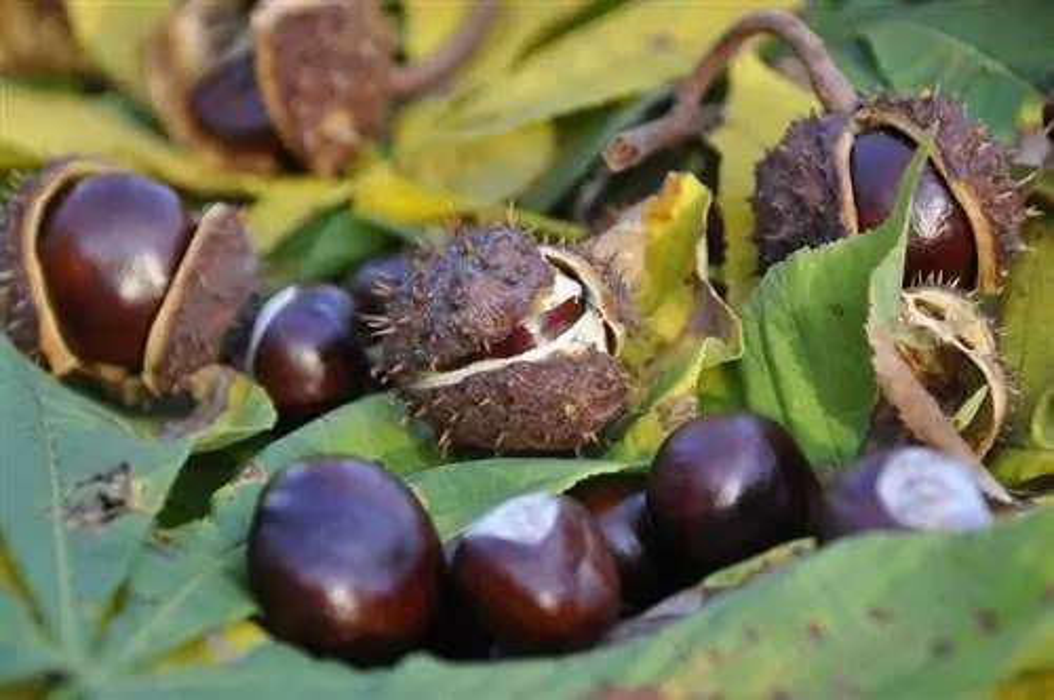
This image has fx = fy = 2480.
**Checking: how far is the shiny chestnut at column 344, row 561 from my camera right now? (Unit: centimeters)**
39.6 cm

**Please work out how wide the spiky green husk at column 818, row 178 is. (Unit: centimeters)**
5.0 cm

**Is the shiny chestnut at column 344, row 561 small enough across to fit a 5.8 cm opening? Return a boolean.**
True

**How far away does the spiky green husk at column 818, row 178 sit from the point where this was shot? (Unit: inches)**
19.3 in

